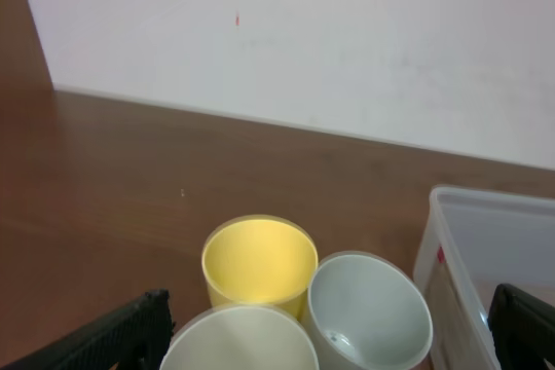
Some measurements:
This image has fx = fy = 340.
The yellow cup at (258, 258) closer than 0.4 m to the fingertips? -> yes
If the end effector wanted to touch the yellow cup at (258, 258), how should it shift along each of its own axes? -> left 0.051 m, down 0.095 m and forward 0.139 m
